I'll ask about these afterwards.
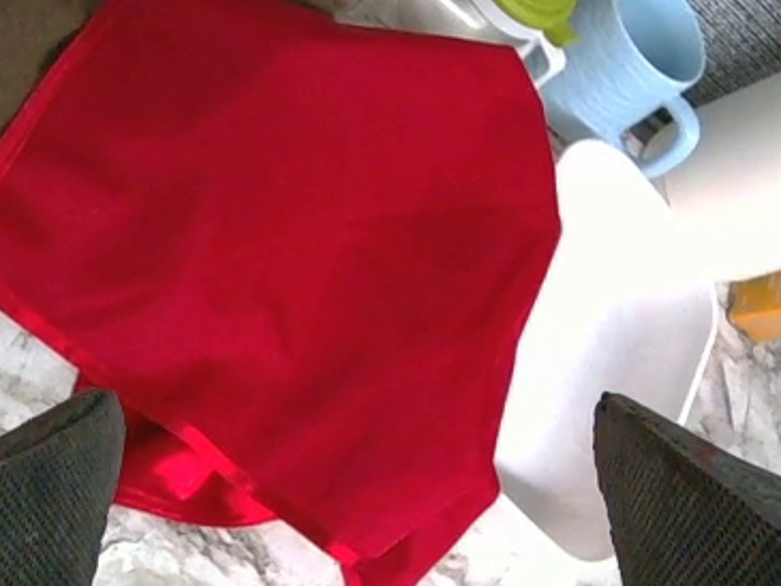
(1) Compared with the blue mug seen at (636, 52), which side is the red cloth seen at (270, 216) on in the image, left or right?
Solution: left
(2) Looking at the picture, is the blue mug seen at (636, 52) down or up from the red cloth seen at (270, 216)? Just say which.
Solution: up
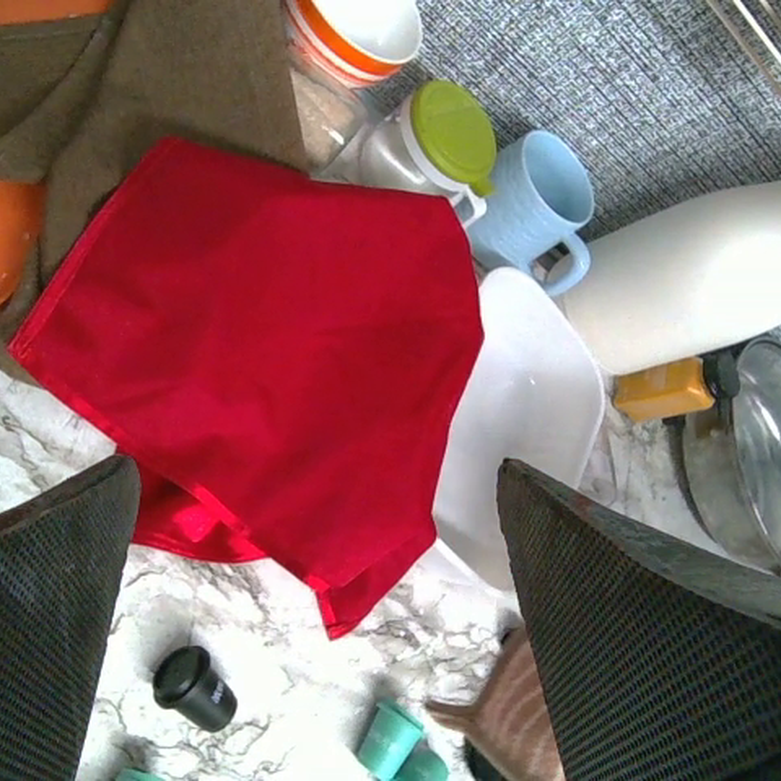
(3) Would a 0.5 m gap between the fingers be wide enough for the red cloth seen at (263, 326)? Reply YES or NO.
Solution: YES
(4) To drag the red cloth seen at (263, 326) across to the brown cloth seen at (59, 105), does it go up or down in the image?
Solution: up
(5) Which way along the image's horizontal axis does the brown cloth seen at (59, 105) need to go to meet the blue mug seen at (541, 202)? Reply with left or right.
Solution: right
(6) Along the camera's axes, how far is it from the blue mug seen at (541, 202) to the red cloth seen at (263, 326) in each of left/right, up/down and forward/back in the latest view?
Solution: left: 0.212 m, down: 0.111 m, back: 0.111 m
